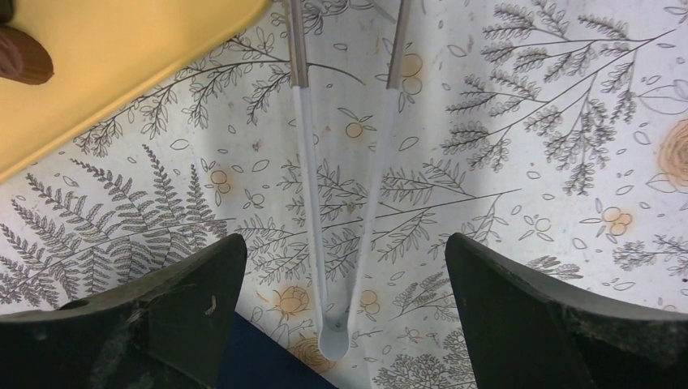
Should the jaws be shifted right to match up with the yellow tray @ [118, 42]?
No
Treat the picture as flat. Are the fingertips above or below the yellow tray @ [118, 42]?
The fingertips appear below the yellow tray @ [118, 42] in the picture.
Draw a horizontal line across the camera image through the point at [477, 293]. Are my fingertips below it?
No.
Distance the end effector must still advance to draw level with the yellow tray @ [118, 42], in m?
Looks like 0.091 m.
